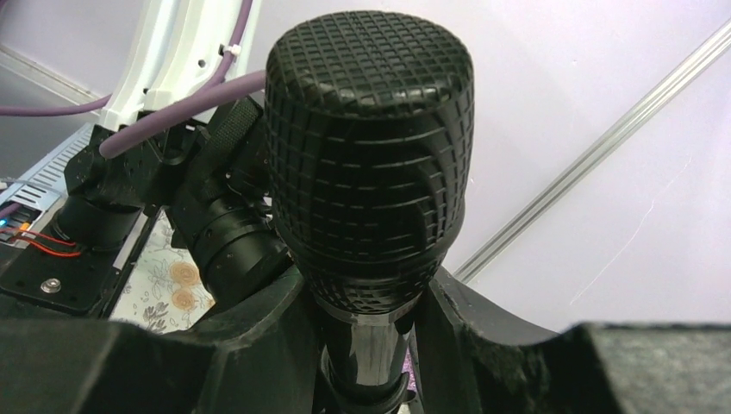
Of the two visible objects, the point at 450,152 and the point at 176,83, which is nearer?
the point at 450,152

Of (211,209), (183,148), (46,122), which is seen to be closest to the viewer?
(211,209)

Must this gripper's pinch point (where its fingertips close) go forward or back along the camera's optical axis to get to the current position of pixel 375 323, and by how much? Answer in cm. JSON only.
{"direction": "back", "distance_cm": 4.1}

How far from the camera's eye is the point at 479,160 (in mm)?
814

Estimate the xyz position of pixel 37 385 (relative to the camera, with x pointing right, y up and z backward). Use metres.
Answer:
(-0.028, -0.015, -0.031)

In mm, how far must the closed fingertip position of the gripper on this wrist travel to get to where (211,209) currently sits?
134

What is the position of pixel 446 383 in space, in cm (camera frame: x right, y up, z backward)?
(1.7, -3.7, -7.9)

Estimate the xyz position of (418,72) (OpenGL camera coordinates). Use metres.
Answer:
(0.009, 0.026, -0.070)

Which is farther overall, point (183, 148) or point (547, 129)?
point (547, 129)

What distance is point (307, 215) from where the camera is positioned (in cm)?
8.1

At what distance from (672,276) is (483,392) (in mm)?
785

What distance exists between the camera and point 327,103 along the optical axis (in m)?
0.066

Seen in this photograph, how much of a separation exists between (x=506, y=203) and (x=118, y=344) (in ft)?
3.056

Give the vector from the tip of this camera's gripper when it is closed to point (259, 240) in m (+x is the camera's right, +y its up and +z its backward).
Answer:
(-0.065, 0.001, -0.073)

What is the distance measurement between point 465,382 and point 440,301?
0.029m

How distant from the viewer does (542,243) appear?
34.07 inches

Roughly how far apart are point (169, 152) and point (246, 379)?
0.240 meters

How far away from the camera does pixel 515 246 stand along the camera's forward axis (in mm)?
920

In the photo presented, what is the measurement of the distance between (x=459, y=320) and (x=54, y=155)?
56.1 centimetres

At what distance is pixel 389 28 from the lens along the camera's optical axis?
8.2cm

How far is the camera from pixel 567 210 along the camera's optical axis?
85.3 cm

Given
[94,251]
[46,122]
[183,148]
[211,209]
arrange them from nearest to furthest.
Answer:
1. [211,209]
2. [183,148]
3. [94,251]
4. [46,122]

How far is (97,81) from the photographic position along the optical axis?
59.8 cm

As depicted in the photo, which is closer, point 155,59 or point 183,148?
point 183,148

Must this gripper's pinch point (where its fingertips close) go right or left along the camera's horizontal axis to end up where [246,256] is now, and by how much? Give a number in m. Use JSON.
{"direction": "left", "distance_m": 0.069}

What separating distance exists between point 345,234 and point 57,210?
0.468 m

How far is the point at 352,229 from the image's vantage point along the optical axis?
8.0 centimetres
